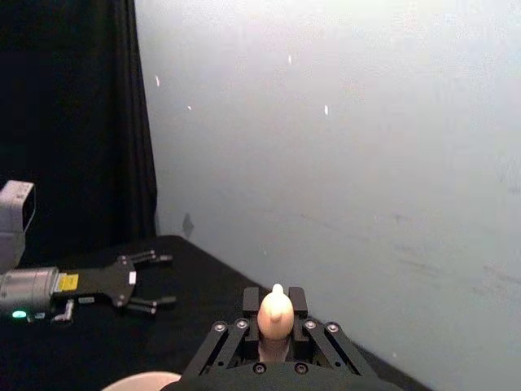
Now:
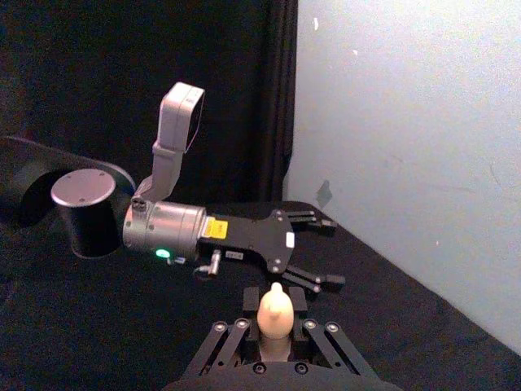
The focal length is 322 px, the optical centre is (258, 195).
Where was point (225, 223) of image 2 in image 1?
[76, 276]
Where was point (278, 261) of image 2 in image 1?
[122, 296]
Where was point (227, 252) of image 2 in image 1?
[79, 299]
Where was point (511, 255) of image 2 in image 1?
[301, 252]
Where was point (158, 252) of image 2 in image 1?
[14, 314]
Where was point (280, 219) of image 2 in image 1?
[124, 262]
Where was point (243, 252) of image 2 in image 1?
[93, 296]
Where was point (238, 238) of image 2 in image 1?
[88, 285]
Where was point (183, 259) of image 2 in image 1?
[43, 314]
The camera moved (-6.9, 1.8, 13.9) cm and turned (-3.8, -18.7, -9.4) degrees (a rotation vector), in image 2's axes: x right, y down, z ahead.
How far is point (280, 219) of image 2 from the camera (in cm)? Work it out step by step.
Same point in image 1: (124, 262)
Lens distortion: small
Corrected for the turn = (124, 262) rotated by (3.8, 18.7, 9.4) degrees = (230, 223)
Disparity in x = 230 - 280 = -50 px
Pixels from centre = 230 - 258 = -28 px
Depth = (focal length · move right - pixels from centre · move ahead) / disparity = (322 · (-6.9) - (-28) · 13.9) / (-50) = (-2221.8 - (-389.2)) / (-50) = -1832.6 / (-50) = 36.7 cm
